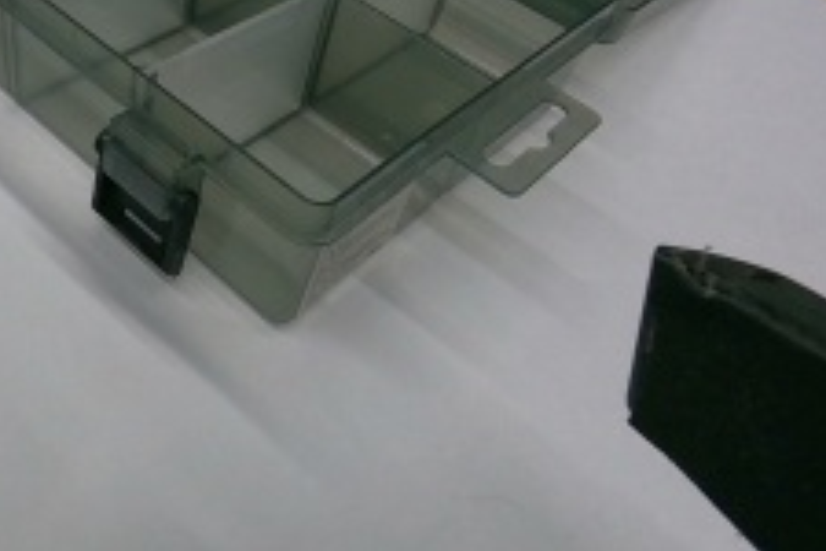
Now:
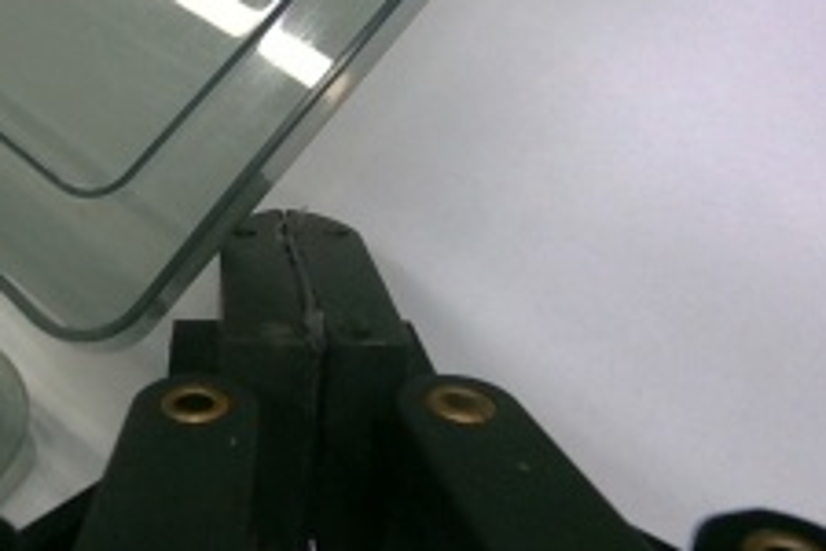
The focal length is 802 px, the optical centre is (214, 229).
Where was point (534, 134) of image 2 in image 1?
[727, 56]
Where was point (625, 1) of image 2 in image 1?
[758, 21]
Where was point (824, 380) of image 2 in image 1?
out of view
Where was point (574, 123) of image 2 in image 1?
[745, 55]
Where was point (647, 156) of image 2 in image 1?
[782, 70]
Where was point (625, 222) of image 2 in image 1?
[777, 88]
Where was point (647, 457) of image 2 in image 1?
[807, 159]
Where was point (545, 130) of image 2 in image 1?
[732, 55]
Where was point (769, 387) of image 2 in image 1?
out of view
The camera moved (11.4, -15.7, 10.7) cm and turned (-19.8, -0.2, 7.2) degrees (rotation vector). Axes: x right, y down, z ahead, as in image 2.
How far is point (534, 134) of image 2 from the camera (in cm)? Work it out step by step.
Same point in image 1: (727, 56)
Lens distortion: small
With the camera's turn undone = (727, 56) rotated by (19.8, 0.2, -7.2) degrees = (769, -352)
Shift in y = -352 - 134 = -486 px
Pixels from centre = -352 - 229 = -581 px
Depth = (focal length × move down - pixels from centre × move ahead) / shift = (802 × (-15.7) - (-581) × 10.7) / (-486) = (-12591.4 - (-6216.7)) / (-486) = -6374.7 / (-486) = 13.1 cm
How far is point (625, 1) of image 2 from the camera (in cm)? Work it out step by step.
Same point in image 1: (758, 21)
Lens distortion: small
With the camera's turn undone = (758, 21) rotated by (19.8, 0.2, -7.2) degrees = (811, -407)
Shift in y = -407 - 1 = -408 px
Pixels from centre = -407 - 229 = -636 px
Depth = (focal length × move down - pixels from centre × move ahead) / shift = (802 × (-15.7) - (-636) × 10.7) / (-408) = (-12591.4 - (-6805.2)) / (-408) = -5786.2 / (-408) = 14.2 cm
